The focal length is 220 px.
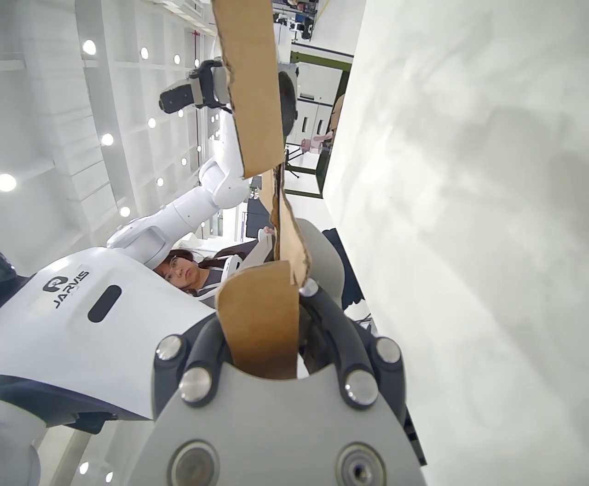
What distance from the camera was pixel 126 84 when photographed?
4.28m

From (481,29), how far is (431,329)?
0.32m

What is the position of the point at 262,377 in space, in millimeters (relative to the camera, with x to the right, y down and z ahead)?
(-9, 55, 80)

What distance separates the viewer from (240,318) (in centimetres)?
7.0

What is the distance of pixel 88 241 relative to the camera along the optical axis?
13.548 ft

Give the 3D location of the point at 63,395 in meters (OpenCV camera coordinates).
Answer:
(-0.313, 0.232, 0.269)

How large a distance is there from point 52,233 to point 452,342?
5414 millimetres

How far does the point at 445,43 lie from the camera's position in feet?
0.80

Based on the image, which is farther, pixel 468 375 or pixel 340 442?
pixel 468 375

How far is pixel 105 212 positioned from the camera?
448.0 centimetres

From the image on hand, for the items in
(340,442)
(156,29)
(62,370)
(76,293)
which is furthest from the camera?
(156,29)

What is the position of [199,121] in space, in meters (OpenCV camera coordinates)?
(-2.636, -3.283, 6.454)

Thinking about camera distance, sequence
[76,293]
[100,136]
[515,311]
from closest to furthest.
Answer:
[515,311] < [76,293] < [100,136]

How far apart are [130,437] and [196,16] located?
8.38m

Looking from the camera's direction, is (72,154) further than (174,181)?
No

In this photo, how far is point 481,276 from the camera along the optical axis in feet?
0.61

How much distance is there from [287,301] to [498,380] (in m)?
0.21

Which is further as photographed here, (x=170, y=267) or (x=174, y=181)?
(x=174, y=181)

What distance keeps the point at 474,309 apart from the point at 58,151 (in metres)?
5.43

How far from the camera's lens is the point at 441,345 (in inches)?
8.70

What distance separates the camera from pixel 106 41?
11.811 ft

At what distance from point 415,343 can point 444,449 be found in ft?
0.35

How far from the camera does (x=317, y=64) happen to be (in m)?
0.92
